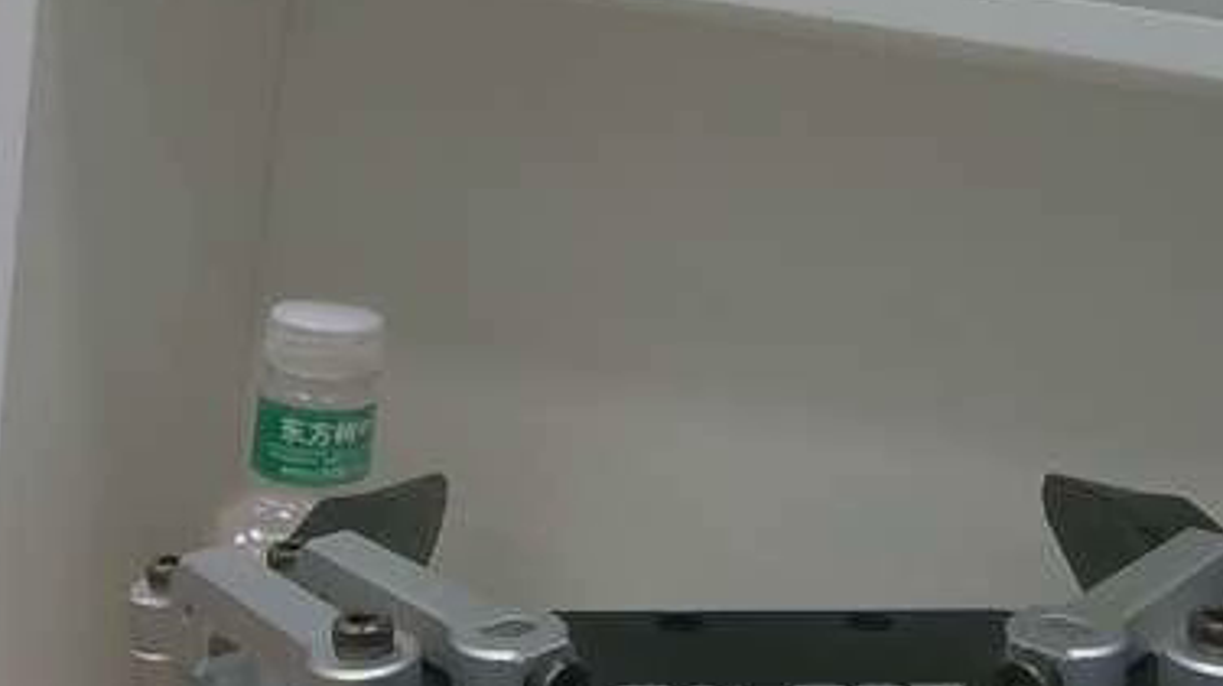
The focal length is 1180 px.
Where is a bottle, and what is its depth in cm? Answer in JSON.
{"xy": [326, 349], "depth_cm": 37.9}
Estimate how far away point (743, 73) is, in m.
0.556
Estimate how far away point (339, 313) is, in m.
0.390
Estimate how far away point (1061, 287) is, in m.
0.562
